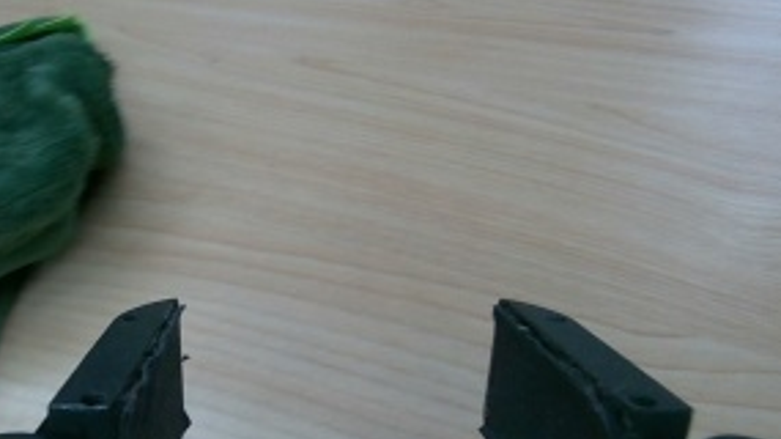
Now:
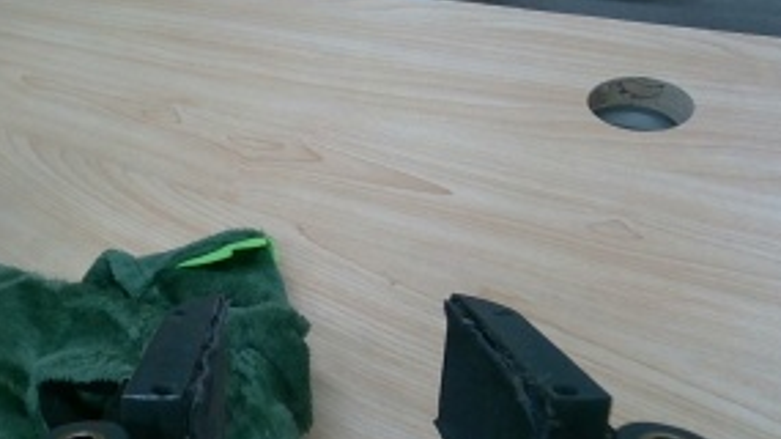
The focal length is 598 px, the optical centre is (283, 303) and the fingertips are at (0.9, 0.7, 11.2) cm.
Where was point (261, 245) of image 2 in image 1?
[70, 27]
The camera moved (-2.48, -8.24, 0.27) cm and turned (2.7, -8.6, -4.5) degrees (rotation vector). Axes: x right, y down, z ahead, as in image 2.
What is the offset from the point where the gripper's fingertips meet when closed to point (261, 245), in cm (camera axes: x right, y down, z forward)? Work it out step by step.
Match in image 1: (70, 27)
Lens distortion: small
With the camera's turn undone = (70, 27) rotated by (-2.7, 8.6, 4.5) degrees = (189, 59)
Parallax in y = 59 - 245 = -186 px
Pixels from centre = 59 - 303 = -244 px
Depth = (focal length · move down - pixels from centre · move ahead) / parallax = (598 · (-8.24) - (-244) · 0.27) / (-186) = (-4927.52 - (-65.88)) / (-186) = -4861.64 / (-186) = 26.1 cm
Right of the camera = (x - centre x) · depth / focal length = (261 - 283) · 26.1 / 598 = -1.0 cm
Down from the camera = (y - centre y) · depth / focal length = (245 - 303) · 26.1 / 598 = -2.5 cm
Offset = (right, down, depth) - fingertips = (-1.0, -2.5, 26.1) - (0.9, 0.7, 11.2) = (-1.9, -3.2, 14.9) cm
Between the fingers? no
